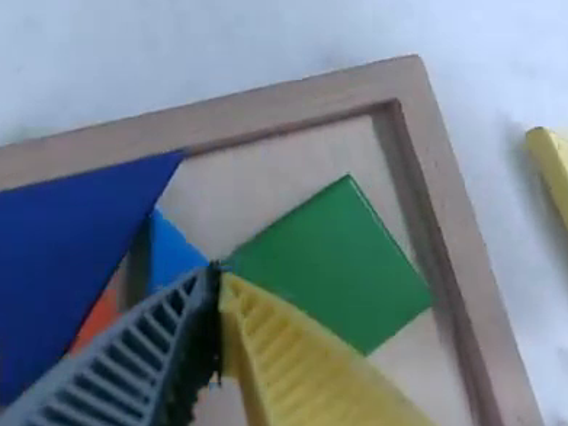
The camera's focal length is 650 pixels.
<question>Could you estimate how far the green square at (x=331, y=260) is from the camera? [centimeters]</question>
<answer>About 14.9 centimeters from the camera.</answer>
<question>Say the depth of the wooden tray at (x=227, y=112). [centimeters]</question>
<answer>Approximately 15.1 centimeters.</answer>
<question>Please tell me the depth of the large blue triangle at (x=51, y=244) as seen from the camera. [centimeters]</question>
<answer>Close to 13.7 centimeters.</answer>
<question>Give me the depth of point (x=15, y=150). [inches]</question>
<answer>5.5 inches.</answer>
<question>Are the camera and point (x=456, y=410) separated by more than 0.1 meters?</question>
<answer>yes</answer>
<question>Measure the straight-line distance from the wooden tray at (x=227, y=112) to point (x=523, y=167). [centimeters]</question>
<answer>It comes to 8.1 centimeters.</answer>
